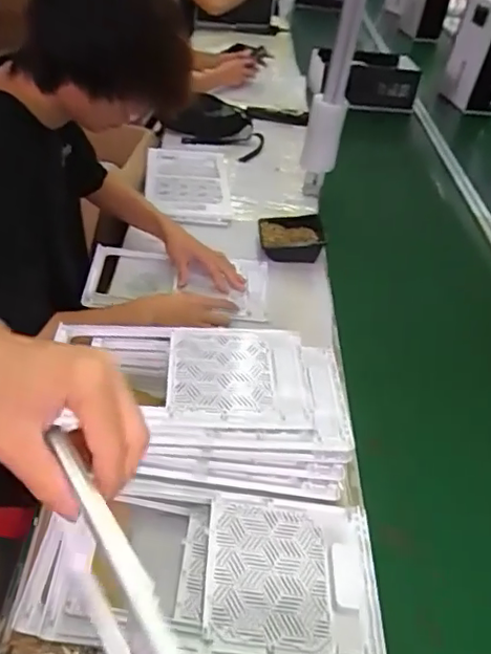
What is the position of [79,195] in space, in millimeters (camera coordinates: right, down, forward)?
(-339, -268, 1242)

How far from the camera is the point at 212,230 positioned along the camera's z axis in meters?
1.39

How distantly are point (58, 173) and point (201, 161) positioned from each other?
1.734 ft

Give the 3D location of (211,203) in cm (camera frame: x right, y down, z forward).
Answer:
(-8.1, -28.8, 144.2)

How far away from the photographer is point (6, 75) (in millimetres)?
924

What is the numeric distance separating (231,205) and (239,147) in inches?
15.91

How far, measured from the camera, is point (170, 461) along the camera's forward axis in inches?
30.68

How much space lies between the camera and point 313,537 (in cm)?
74.1

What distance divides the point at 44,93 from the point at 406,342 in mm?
930

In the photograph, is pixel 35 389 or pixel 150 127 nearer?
pixel 35 389

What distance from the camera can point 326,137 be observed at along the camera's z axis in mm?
1453

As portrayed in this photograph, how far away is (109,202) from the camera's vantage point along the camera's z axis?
1.30 meters

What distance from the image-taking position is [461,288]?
1395mm

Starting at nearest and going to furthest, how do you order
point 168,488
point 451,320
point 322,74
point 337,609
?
point 337,609 → point 168,488 → point 451,320 → point 322,74

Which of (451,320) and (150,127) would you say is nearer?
(451,320)

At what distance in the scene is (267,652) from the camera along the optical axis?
63.1 centimetres

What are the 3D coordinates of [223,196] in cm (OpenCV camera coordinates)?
(-5.3, -31.6, 149.2)

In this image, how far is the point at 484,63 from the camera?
236.8cm

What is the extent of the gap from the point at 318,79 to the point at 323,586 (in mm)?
2022

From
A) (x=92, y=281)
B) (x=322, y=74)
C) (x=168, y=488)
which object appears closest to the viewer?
(x=168, y=488)

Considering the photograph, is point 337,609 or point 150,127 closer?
point 337,609

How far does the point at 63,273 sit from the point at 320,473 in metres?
0.74

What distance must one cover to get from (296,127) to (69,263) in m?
0.99
